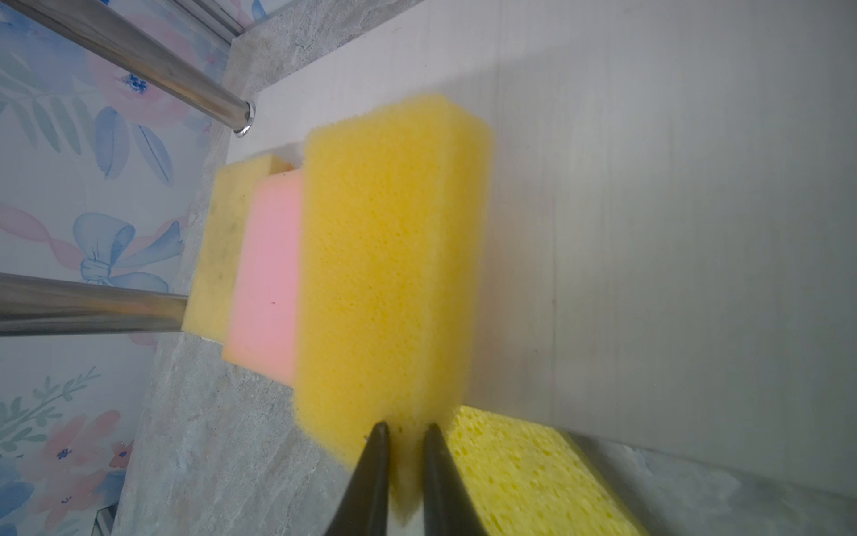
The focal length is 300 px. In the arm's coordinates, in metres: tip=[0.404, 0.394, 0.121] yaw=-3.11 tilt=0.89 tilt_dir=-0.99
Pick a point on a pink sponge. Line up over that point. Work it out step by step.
Pink sponge: pixel (260, 336)
Going straight down, the gripper lands at: (402, 439)
Offset right in the picture: about -0.089 m
Offset up in the picture: about 0.033 m
Picture right, in the arm's axes = (cos(yaw), sin(yaw)) = (cos(-3.11), sin(-3.11)) = (-1.000, -0.032)
Picture up, in the arm's axes = (-sin(yaw), cos(yaw)) = (0.032, -1.000)
Move = offset right * picture right + offset up * picture up = -0.089 * (-1.000, -0.032) + 0.033 * (0.032, -1.000) = (0.090, -0.030) m
Goal = tip + move = (0.404, 0.394) + (0.090, -0.030) = (0.494, 0.364) m
Distance to move = sqrt(0.090^2 + (-0.030)^2) = 0.095 m
Lined up before the move (within 0.02 m)? 0.095 >= 0.02, so no
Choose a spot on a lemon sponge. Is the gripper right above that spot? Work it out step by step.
Lemon sponge: pixel (537, 490)
Going straight down, the gripper lands at: (402, 439)
Offset right in the picture: about 0.022 m
Offset up in the picture: about -0.036 m
Picture right, in the arm's axes = (cos(yaw), sin(yaw)) = (cos(-3.11), sin(-3.11)) = (-1.000, -0.032)
Picture up, in the arm's axes = (-sin(yaw), cos(yaw)) = (0.032, -1.000)
Move = offset right * picture right + offset up * picture up = 0.022 * (-1.000, -0.032) + (-0.036) * (0.032, -1.000) = (-0.023, 0.035) m
Goal = tip + move = (0.404, 0.394) + (-0.023, 0.035) = (0.381, 0.429) m
Distance to move = sqrt((-0.023)^2 + 0.035^2) = 0.042 m
Lined up (within 0.02 m)? 0.042 >= 0.02, so no
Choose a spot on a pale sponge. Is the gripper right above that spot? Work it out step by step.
Pale sponge: pixel (210, 300)
Going straight down, the gripper lands at: (402, 439)
Offset right in the picture: about -0.158 m
Offset up in the picture: about 0.057 m
Picture right, in the arm's axes = (cos(yaw), sin(yaw)) = (cos(-3.11), sin(-3.11)) = (-1.000, -0.032)
Picture up, in the arm's axes = (-sin(yaw), cos(yaw)) = (0.032, -1.000)
Move = offset right * picture right + offset up * picture up = -0.158 * (-1.000, -0.032) + 0.057 * (0.032, -1.000) = (0.160, -0.052) m
Goal = tip + move = (0.404, 0.394) + (0.160, -0.052) = (0.564, 0.342) m
Distance to move = sqrt(0.160^2 + (-0.052)^2) = 0.168 m
Lined up (within 0.02 m)? 0.168 >= 0.02, so no
